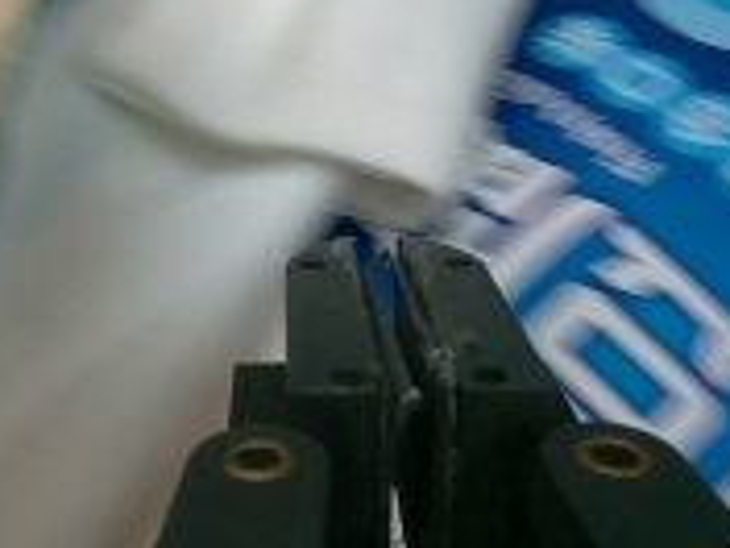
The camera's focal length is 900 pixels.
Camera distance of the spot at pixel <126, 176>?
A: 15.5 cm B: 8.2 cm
A: 15.5 cm
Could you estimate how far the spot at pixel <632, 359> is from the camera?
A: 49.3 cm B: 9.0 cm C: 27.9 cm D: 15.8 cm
D: 15.8 cm
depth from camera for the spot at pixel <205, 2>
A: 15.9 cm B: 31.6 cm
A: 15.9 cm
